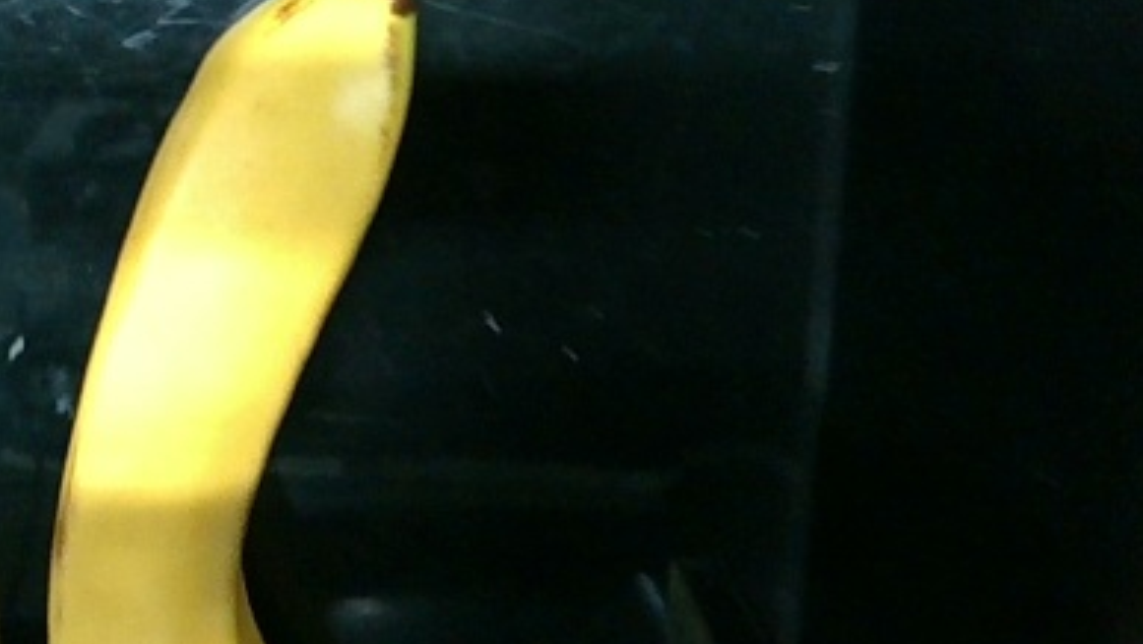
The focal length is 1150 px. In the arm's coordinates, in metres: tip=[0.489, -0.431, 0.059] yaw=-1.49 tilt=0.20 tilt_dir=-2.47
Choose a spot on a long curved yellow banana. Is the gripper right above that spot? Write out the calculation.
Long curved yellow banana: pixel (202, 474)
Going straight down, the gripper lands at: (321, 394)
Gap right in the picture ≈ -0.021 m
Gap up in the picture ≈ 0.003 m
Picture right, in the arm's axes = (cos(yaw), sin(yaw)) = (cos(-1.49), sin(-1.49)) = (0.081, -0.997)
Picture up, in the arm's axes = (-sin(yaw), cos(yaw)) = (0.997, 0.081)
Move = gap right · picture right + gap up · picture up = -0.021 · (0.081, -0.997) + 0.003 · (0.997, 0.081) = (0.001, 0.021) m
New position = tip + move = (0.489, -0.431) + (0.001, 0.021) = (0.490, -0.410) m
Distance to move = √(0.001² + 0.021²) = 0.021 m
Lined up (within 0.02 m)? 0.021 ≥ 0.02, so no
